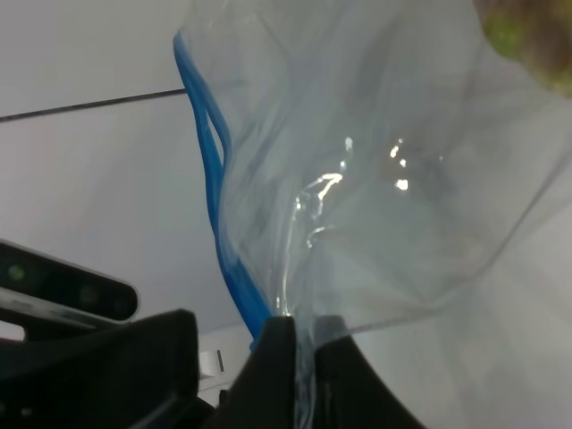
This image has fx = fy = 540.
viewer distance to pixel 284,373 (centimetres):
9
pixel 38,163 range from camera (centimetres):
65
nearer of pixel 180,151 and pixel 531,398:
pixel 531,398
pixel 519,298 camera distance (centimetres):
33
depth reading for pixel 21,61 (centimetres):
60
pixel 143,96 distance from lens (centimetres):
64
